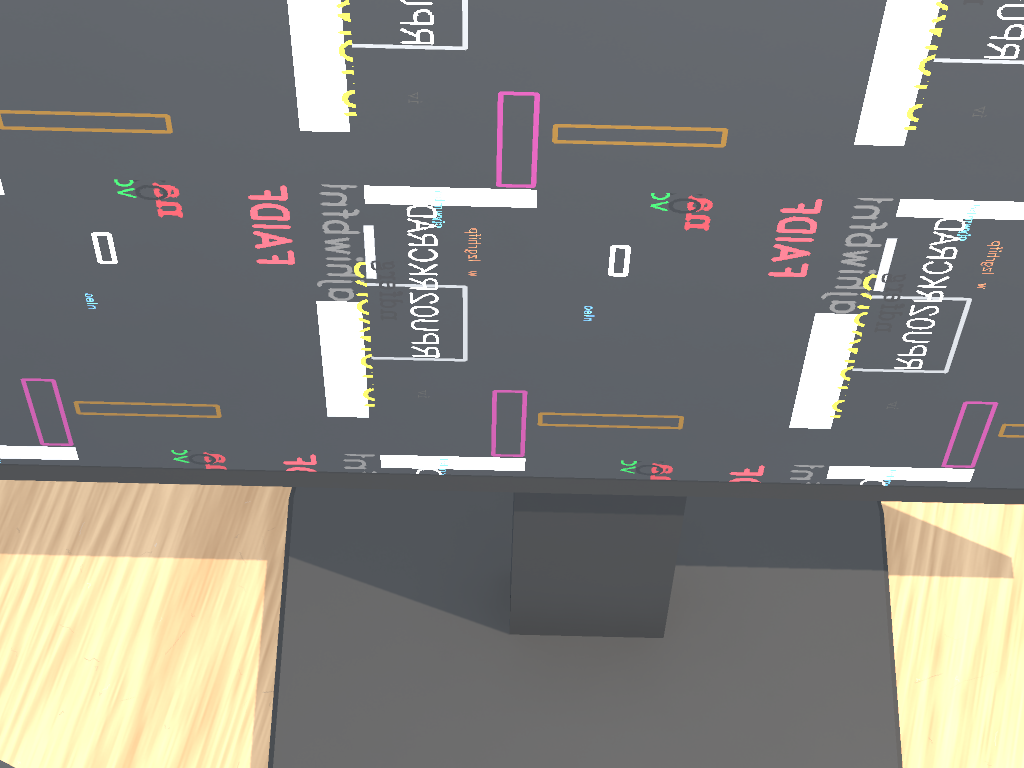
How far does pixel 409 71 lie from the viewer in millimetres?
557

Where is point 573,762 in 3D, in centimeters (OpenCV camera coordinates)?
(2.1, 13.1, 81.3)

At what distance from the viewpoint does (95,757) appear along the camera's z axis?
2.697 ft

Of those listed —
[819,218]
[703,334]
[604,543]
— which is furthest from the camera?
[604,543]

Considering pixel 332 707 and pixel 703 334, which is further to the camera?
pixel 332 707

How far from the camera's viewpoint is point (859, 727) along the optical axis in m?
0.822

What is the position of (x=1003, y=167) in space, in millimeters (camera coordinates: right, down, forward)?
(122, -54, 585)

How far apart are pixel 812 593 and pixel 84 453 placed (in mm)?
279

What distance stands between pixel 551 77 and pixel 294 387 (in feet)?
0.523

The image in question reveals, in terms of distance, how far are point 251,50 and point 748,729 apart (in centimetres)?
36.4

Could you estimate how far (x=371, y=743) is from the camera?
2.677 ft

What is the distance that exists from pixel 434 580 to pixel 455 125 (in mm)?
306

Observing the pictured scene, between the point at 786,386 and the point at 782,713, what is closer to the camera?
the point at 786,386

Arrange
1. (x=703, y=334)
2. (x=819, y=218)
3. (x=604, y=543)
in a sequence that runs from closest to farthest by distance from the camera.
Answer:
(x=819, y=218) → (x=703, y=334) → (x=604, y=543)

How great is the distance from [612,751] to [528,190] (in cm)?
28.3

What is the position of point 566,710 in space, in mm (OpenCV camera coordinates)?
(19, 114, 824)

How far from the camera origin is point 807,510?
34.15 inches

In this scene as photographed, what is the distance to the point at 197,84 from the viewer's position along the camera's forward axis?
1.846 feet

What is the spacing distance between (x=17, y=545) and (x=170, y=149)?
1.048 feet

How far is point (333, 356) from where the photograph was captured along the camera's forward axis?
665 mm

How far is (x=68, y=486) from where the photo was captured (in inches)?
34.60

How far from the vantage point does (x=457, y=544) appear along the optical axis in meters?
0.857
